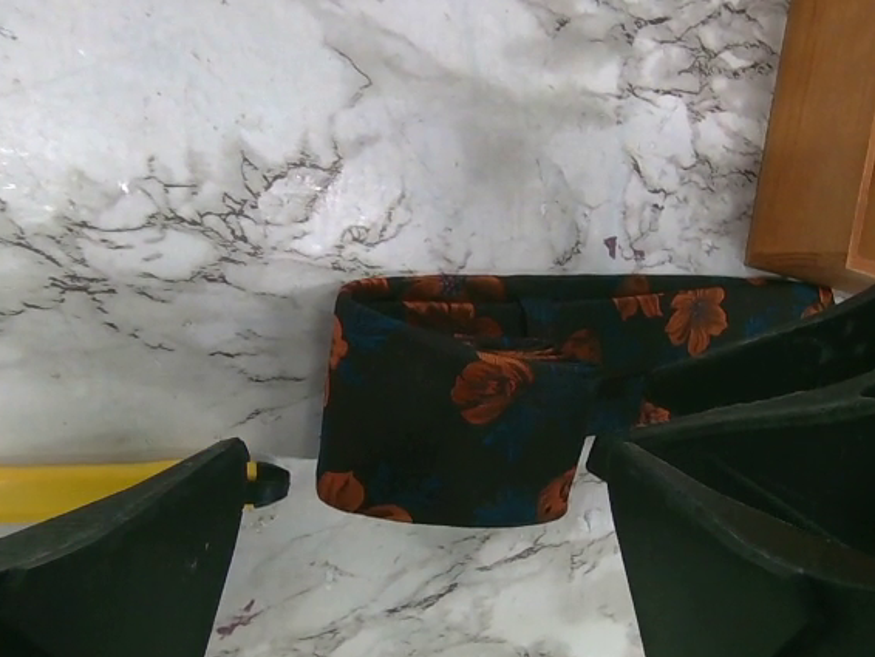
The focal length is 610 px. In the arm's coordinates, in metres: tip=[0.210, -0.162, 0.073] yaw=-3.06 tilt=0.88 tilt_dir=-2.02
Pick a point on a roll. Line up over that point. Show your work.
Roll: at (456, 410)
Spot straight below the gripper: (397, 441)
Error right in the picture ~ 0.015 m
Error up in the picture ~ 0.009 m
Picture right, in the arm's axes = (cos(yaw), sin(yaw)) = (cos(-3.06), sin(-3.06)) = (-0.997, -0.082)
Picture up, in the arm's axes = (-sin(yaw), cos(yaw)) = (0.082, -0.997)
Move = error right * picture right + error up * picture up = 0.015 * (-0.997, -0.082) + 0.009 * (0.082, -0.997) = (-0.014, -0.010) m
Goal = tip + move = (0.210, -0.162) + (-0.014, -0.010) = (0.196, -0.172) m
Distance to move = sqrt((-0.014)**2 + (-0.010)**2) = 0.017 m
Lined up to begin with (within 0.02 m)? 0.017 < 0.02, so yes
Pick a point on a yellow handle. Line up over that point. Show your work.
Yellow handle: at (47, 492)
Spot straight below the gripper: (397, 441)
Error right in the picture ~ -0.082 m
Error up in the picture ~ -0.011 m
Picture right, in the arm's axes = (cos(yaw), sin(yaw)) = (cos(-3.06), sin(-3.06)) = (-0.997, -0.082)
Picture up, in the arm's axes = (-sin(yaw), cos(yaw)) = (0.082, -0.997)
Move = error right * picture right + error up * picture up = -0.082 * (-0.997, -0.082) + (-0.011) * (0.082, -0.997) = (0.081, 0.018) m
Goal = tip + move = (0.210, -0.162) + (0.081, 0.018) = (0.291, -0.144) m
Distance to move = sqrt(0.081**2 + 0.018**2) = 0.083 m
Lined up to begin with (within 0.02 m)? 0.083 >= 0.02, so no
